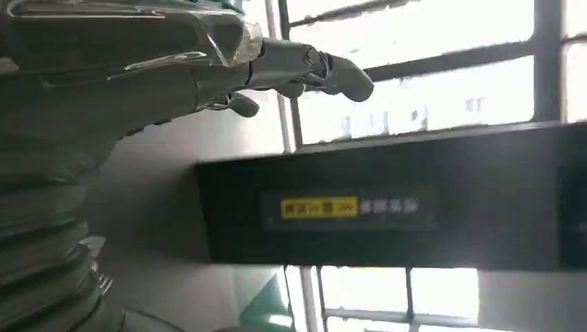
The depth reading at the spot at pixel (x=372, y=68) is 2.23 meters.
